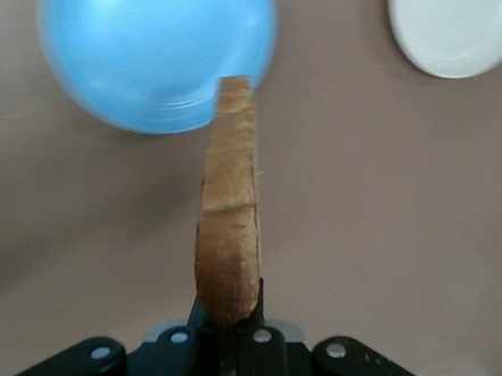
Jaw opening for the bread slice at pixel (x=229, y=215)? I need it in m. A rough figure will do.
0.02 m
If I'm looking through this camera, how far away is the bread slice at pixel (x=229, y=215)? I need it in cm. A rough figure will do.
14 cm
